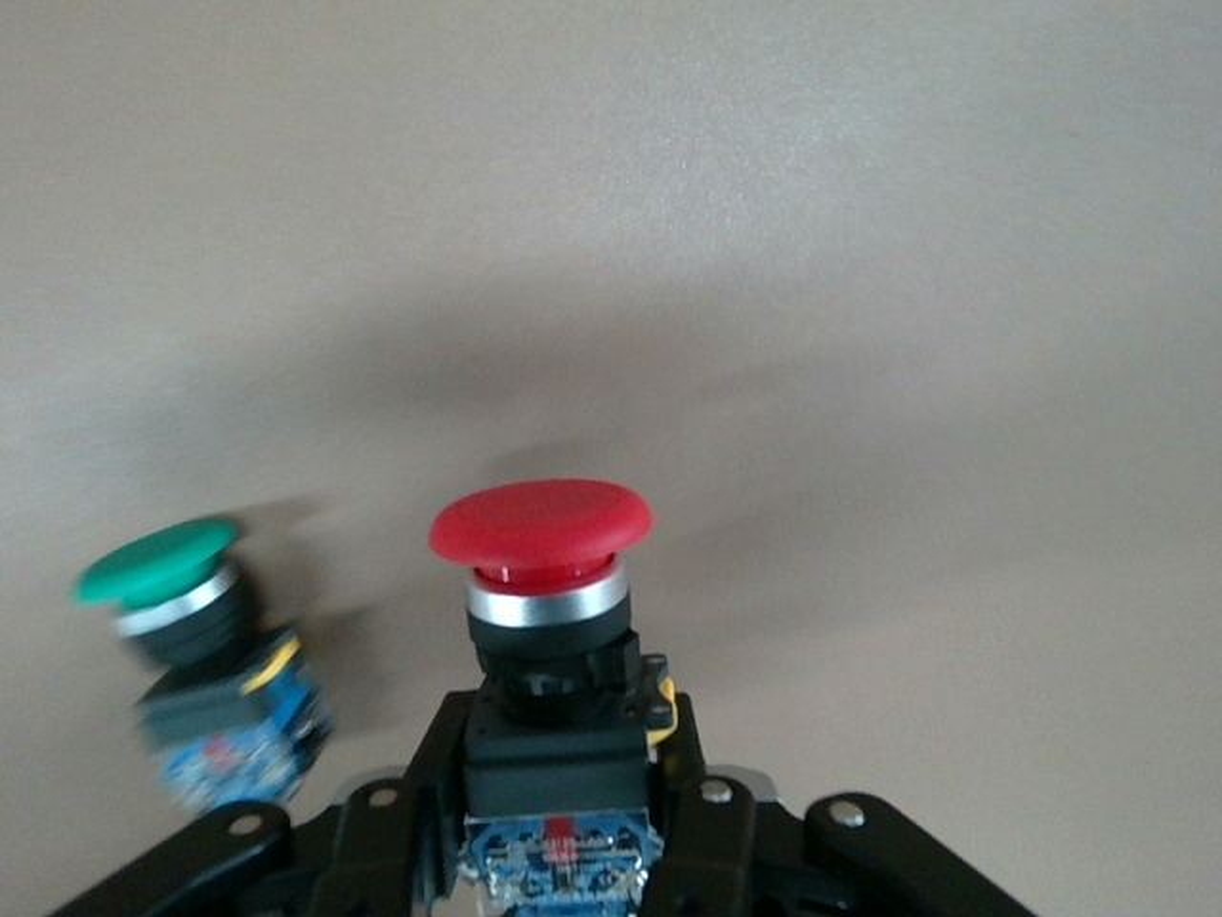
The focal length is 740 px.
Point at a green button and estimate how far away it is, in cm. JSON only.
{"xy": [159, 568], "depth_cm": 19.5}
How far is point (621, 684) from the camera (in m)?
0.138
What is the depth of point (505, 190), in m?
0.194
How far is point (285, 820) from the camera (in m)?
0.111
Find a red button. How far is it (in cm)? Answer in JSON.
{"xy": [541, 535], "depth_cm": 12.6}
